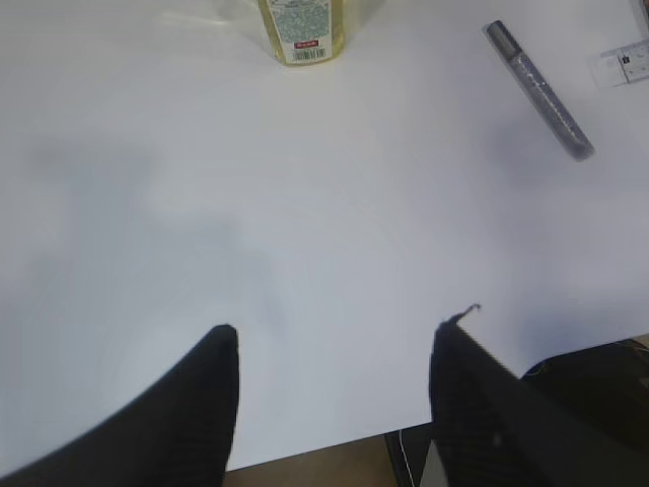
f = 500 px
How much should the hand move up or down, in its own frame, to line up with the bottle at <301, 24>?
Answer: It's 79 mm up in the gripper's frame.
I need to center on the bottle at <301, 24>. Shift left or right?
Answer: Looks like left.
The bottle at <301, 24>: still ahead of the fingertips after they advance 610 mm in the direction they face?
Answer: No.
